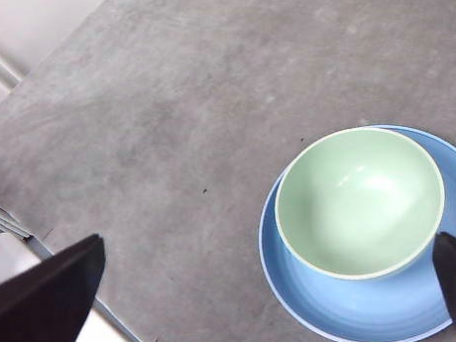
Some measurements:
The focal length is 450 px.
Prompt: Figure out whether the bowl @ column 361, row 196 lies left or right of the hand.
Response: right

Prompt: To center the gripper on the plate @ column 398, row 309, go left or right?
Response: right

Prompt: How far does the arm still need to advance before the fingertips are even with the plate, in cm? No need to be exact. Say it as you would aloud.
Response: eighteen centimetres

